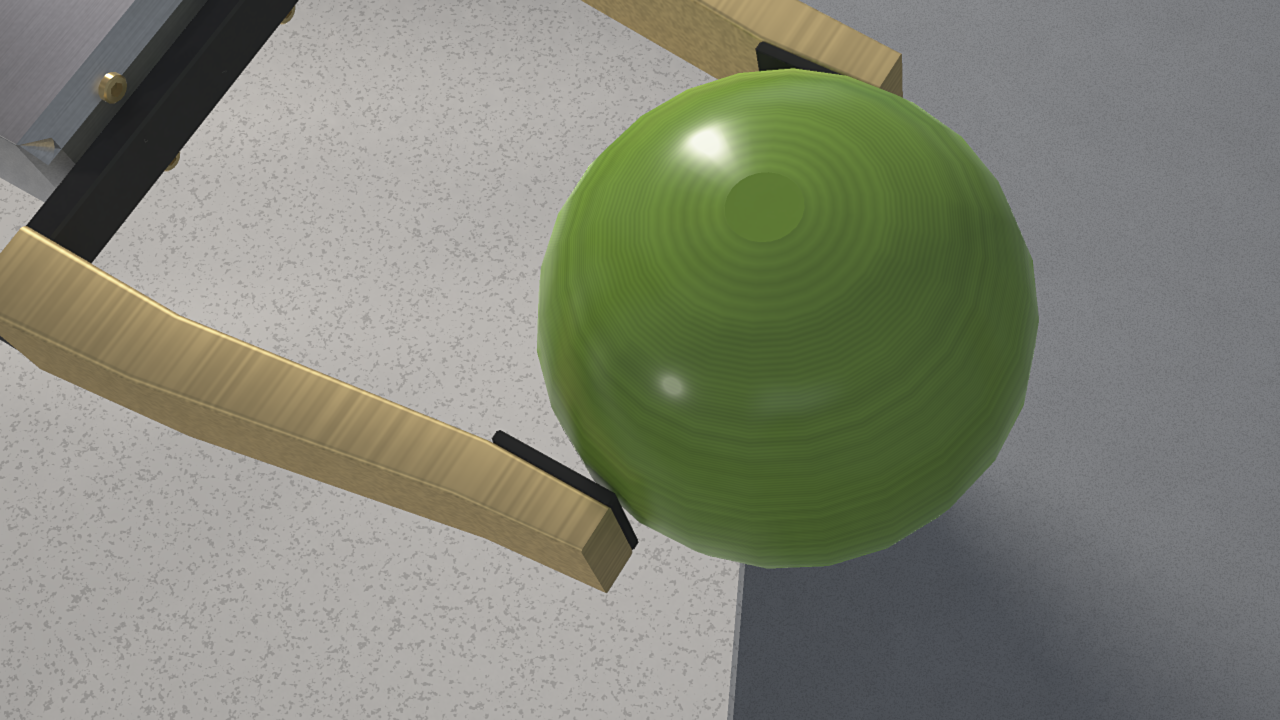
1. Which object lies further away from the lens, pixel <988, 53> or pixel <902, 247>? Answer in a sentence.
In terms of distance to the camera, between pixel <988, 53> and pixel <902, 247> the larger belongs to pixel <988, 53>.
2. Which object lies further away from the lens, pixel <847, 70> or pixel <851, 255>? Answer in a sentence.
In terms of distance to the camera, between pixel <847, 70> and pixel <851, 255> the larger belongs to pixel <847, 70>.
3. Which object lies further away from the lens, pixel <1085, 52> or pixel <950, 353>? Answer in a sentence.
In terms of distance to the camera, between pixel <1085, 52> and pixel <950, 353> the larger belongs to pixel <1085, 52>.
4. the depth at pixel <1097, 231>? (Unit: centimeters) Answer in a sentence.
Measured from the camera, pixel <1097, 231> is 146.7 cm away.
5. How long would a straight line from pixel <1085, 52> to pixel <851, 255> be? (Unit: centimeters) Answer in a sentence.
Measured point to point, pixel <1085, 52> and pixel <851, 255> are 146.8 cm apart.
